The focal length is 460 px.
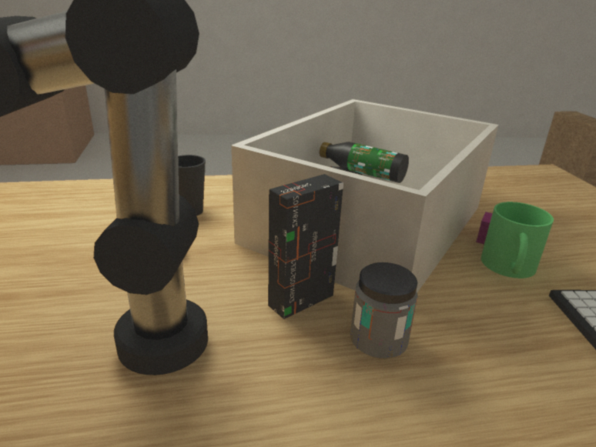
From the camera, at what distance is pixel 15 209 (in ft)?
2.770

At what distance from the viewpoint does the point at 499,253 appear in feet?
2.308

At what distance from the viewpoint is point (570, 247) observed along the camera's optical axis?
0.798 m

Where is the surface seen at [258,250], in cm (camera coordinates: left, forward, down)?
(6.4, 74.1, 4.3)

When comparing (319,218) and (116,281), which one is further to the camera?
(319,218)

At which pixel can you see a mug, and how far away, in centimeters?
(516, 239), 67.9 centimeters

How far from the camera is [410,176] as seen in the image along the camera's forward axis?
3.175 ft

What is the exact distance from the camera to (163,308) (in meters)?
0.491

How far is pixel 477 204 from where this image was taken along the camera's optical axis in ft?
2.963

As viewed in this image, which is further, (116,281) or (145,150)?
(116,281)

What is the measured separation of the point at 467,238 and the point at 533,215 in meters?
0.119

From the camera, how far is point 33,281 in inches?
25.68

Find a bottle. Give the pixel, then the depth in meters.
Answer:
(367,160), 0.809 meters

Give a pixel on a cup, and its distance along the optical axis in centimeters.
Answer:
[192,180], 80.6 centimeters

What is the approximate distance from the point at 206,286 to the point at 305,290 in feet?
0.493

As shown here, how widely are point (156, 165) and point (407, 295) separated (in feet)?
0.961

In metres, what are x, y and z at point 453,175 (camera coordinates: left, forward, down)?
(-0.219, 0.646, -0.068)

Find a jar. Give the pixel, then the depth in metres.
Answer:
(383,309), 0.504 metres

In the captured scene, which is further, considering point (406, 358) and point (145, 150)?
point (406, 358)

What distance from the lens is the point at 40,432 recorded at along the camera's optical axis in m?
0.439

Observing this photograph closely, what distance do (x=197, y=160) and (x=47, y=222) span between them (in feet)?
0.926
